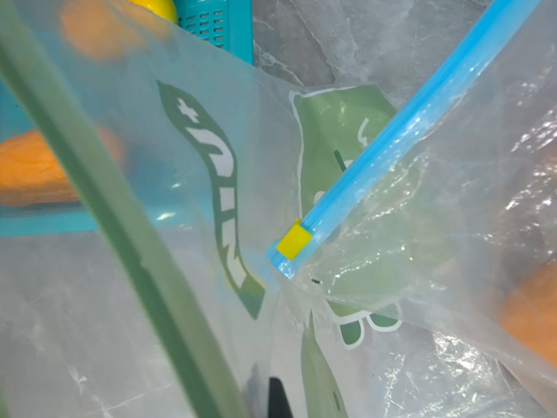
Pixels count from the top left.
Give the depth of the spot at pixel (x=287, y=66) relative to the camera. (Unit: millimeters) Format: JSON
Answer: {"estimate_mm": 336}
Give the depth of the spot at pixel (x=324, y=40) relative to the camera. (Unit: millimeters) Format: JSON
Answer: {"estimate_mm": 333}
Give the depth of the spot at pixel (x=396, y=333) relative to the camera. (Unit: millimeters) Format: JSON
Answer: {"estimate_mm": 289}
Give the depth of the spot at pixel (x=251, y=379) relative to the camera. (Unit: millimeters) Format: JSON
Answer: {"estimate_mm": 90}
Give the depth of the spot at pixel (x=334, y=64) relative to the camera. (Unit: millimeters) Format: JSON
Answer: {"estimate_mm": 328}
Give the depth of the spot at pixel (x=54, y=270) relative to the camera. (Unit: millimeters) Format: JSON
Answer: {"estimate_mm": 358}
